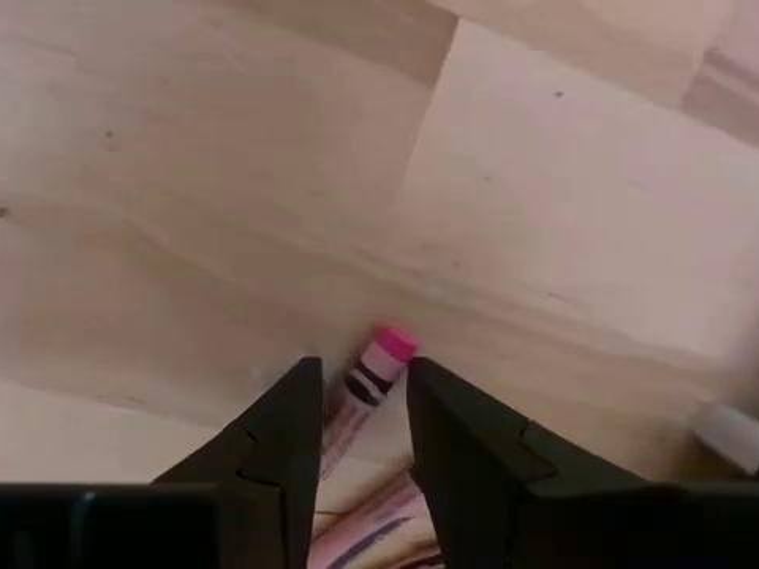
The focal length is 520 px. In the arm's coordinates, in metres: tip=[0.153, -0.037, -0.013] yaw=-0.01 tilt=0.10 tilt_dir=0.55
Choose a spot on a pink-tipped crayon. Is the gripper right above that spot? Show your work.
Pink-tipped crayon: at (370, 372)
Going straight down, the gripper lands at: (370, 375)
Gap right in the image: about 0.000 m
Gap up in the image: about 0.002 m
Image right, in the arm's axes = (cos(yaw), sin(yaw)) = (cos(-0.01), sin(-0.01)) = (1.000, -0.010)
Image up, in the arm's axes = (-sin(yaw), cos(yaw)) = (0.010, 1.000)
Move = gap right * image right + gap up * image up = 0.000 * (1.000, -0.010) + 0.002 * (0.010, 1.000) = (0.000, 0.002) m
Goal = tip + move = (0.153, -0.037) + (0.000, 0.002) = (0.153, -0.035) m
Length of the move = sqrt(0.000^2 + 0.002^2) = 0.002 m
Lined up (within 0.02 m)? 0.002 < 0.02, so yes
